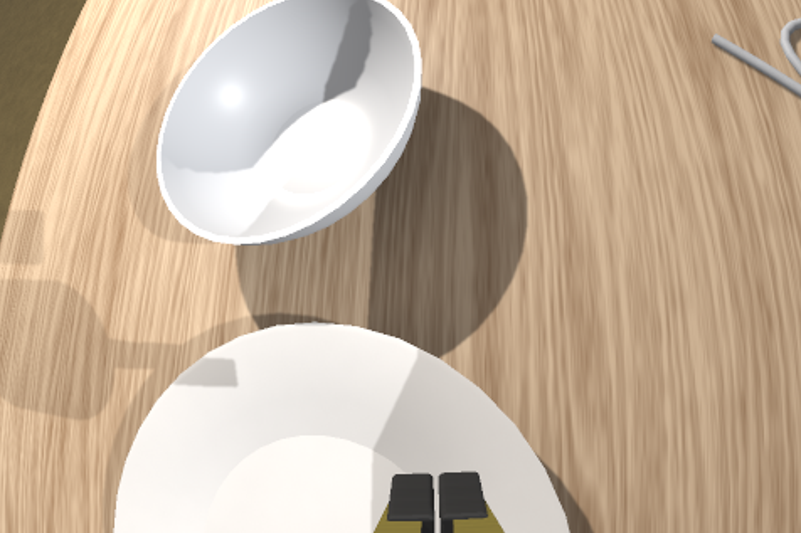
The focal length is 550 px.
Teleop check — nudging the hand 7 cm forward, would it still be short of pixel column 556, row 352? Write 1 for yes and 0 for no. 1
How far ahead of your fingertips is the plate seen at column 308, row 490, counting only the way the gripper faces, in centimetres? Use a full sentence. Looking down the gripper's axis, the fingertips are behind the plate seen at column 308, row 490 by 10.2 cm.
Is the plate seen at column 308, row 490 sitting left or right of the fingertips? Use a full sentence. From the hand's current position, the plate seen at column 308, row 490 is to the left.
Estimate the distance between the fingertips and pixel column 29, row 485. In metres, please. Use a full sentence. Measured from the fingertips, pixel column 29, row 485 is 0.316 m away.
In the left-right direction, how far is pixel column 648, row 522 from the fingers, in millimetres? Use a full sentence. The sideways correction needed to align the end effector with pixel column 648, row 522 is 82 mm right.
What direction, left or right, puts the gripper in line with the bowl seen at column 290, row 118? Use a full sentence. Measured against the claw, the bowl seen at column 290, row 118 lies left.
